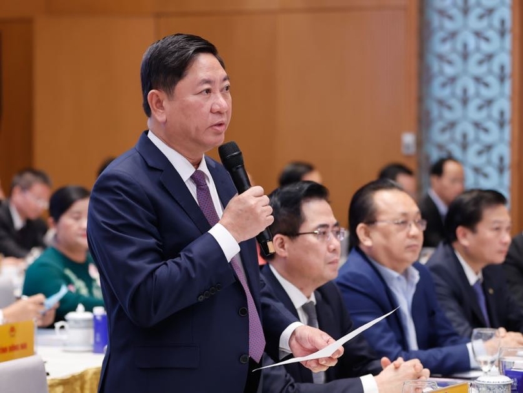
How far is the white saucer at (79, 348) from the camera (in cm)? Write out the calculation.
Opposite edges: (63, 348), (93, 348)
Physical span ≈ 11.7 cm
Apparent span = 93 − 63 = 30 px
Focal length ≈ 1690 px
Distance from the camera = focal length × physical span ÷ apparent span = 1690 × 11.7 ÷ 30 = 659.1 cm
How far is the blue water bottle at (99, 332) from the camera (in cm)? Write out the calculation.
Opposite edges: (100, 306), (100, 353)
Physical span ≈ 18.0 cm
Apparent span = 353 − 306 = 47 px
Distance from the camera = focal length × physical span ÷ apparent span = 1690 × 18.0 ÷ 47 = 647.2 cm
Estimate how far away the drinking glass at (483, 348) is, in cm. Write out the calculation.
Opposite edges: (485, 328), (485, 374)
Physical span ≈ 15.6 cm
Apparent span = 374 − 328 = 46 px
Distance from the camera = focal length × physical span ÷ apparent span = 1690 × 15.6 ÷ 46 = 573.1 cm
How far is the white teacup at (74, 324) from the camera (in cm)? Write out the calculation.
Opposite edges: (79, 303), (79, 351)
Physical span ≈ 18.5 cm
Apparent span = 351 − 303 = 48 px
Distance from the camera = focal length × physical span ÷ apparent span = 1690 × 18.5 ÷ 48 = 651.4 cm
